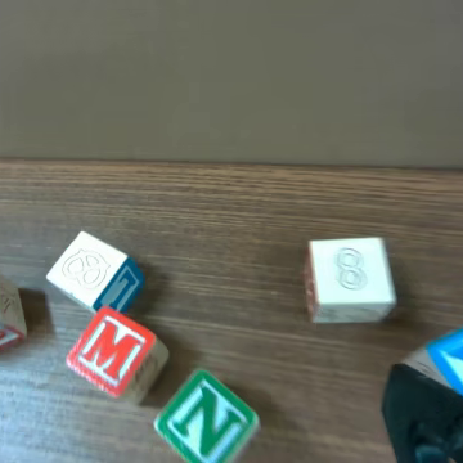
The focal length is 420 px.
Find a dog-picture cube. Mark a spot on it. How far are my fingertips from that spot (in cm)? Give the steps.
Where the fingertips would meet: at (184, 383), depth ≈ 9.5 cm
Dog-picture cube: at (350, 288), depth ≈ 17.2 cm
Forward = object depth - fingertip depth = 17.2 - 9.5 = 7.7 cm
Right of the fingertips ≈ 6.9 cm
Down from the fingertips ≈ -1.1 cm
Total distance = √(forward² + right² + down²) = √(7.7² + 6.9² + (-1.1)²) = 10.4 cm
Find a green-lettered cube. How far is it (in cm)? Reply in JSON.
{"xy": [207, 422], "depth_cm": 15.7}
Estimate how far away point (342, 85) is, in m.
0.191
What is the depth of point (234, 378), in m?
0.191
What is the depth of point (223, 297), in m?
0.211
